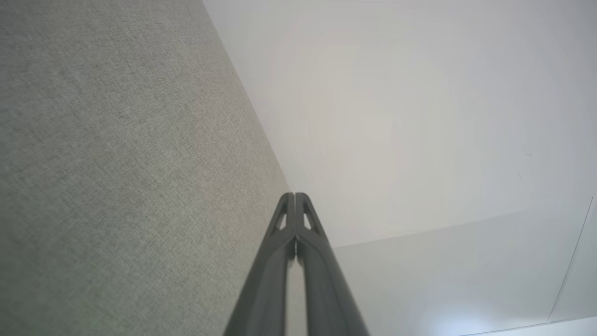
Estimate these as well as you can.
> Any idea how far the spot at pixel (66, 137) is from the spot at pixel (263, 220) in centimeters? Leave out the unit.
22.5
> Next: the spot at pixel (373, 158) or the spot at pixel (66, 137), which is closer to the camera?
spot at pixel (66, 137)
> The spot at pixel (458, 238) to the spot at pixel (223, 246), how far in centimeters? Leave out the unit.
88.1
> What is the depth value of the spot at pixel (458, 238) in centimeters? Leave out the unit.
80.8
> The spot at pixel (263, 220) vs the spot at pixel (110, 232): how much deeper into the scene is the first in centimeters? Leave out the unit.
17.8
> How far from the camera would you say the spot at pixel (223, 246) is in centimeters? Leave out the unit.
22.8
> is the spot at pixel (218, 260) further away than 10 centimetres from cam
yes
